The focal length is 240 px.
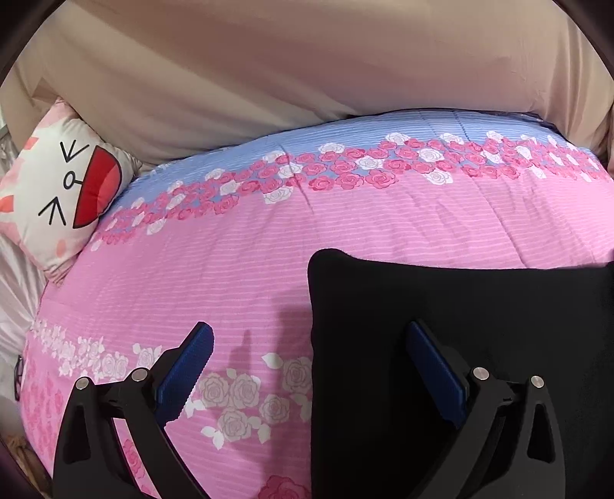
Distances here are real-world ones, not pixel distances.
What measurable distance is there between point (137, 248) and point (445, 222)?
381mm

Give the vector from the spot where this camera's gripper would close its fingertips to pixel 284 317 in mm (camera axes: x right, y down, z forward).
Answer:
(-18, 9, 39)

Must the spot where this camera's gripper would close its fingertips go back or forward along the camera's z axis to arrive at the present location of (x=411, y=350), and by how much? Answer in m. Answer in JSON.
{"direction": "back", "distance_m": 0.031}

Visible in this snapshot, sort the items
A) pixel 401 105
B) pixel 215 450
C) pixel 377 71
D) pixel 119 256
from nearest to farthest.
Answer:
pixel 215 450
pixel 377 71
pixel 119 256
pixel 401 105

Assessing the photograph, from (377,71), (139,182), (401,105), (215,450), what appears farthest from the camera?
(139,182)

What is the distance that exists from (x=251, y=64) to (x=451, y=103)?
33.3 centimetres

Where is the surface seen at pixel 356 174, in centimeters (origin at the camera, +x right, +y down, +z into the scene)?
(5.6, -9.8, 26.5)

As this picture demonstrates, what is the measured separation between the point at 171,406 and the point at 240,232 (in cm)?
19.7

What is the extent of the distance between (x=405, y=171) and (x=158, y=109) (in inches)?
16.76

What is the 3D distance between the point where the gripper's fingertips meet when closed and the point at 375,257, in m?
0.085

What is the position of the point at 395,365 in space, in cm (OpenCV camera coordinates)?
(4.3, 5.4, 10.5)

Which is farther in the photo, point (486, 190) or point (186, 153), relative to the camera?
point (186, 153)

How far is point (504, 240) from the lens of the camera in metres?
0.166

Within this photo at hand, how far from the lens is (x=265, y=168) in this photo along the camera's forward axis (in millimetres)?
323

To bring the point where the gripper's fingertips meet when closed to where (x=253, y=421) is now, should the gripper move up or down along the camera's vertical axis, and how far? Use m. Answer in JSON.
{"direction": "down", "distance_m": 0.070}

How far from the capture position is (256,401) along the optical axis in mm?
132

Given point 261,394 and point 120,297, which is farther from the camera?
point 120,297

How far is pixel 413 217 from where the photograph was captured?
206 mm

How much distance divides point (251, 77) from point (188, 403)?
40.4 centimetres

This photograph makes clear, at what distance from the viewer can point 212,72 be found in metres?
0.260

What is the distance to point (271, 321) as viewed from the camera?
17.0 cm

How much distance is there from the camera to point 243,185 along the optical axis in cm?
30.7

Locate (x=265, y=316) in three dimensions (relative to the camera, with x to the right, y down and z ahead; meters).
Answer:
(-0.033, 0.044, 0.173)

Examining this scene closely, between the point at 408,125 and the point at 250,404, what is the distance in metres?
0.417

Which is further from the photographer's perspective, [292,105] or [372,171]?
[292,105]

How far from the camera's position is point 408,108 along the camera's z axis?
327 mm

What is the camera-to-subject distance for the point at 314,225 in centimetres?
22.4
